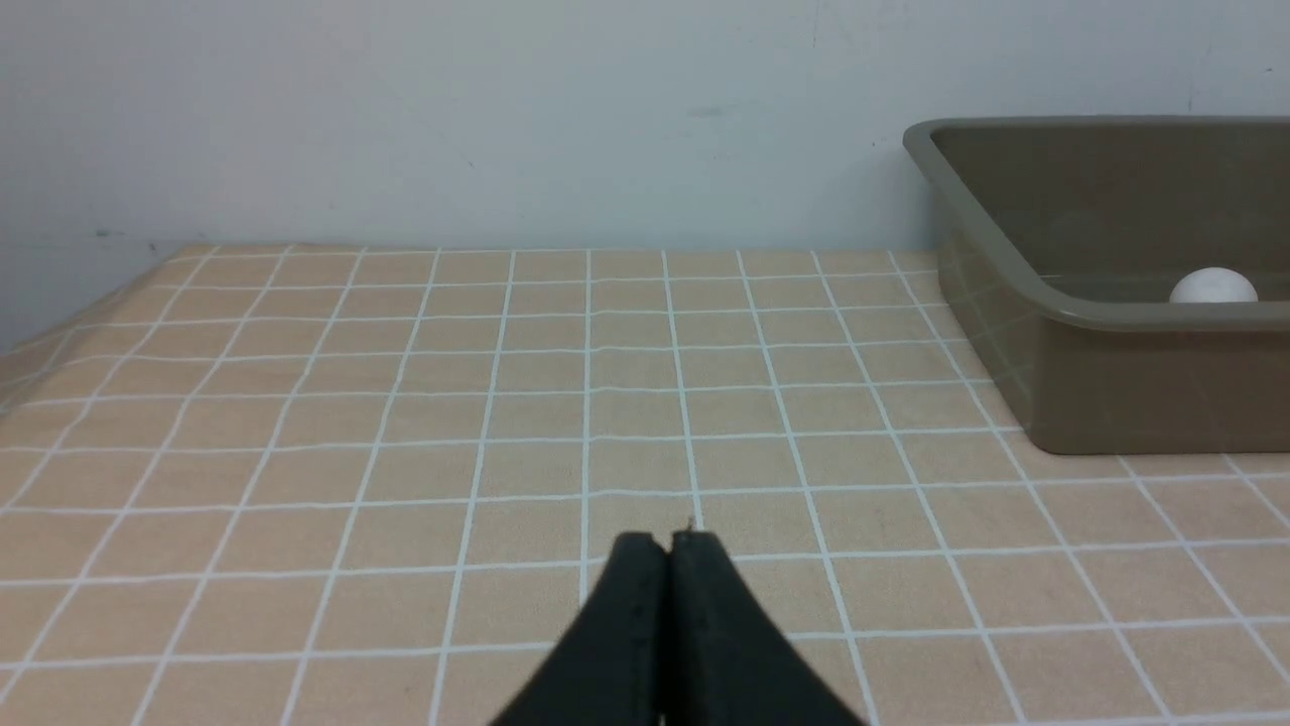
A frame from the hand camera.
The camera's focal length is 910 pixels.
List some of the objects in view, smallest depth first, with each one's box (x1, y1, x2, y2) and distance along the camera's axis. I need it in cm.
- white round object: [1169, 267, 1258, 302], 45.6 cm
- brown bin: [904, 117, 1290, 454], 53.4 cm

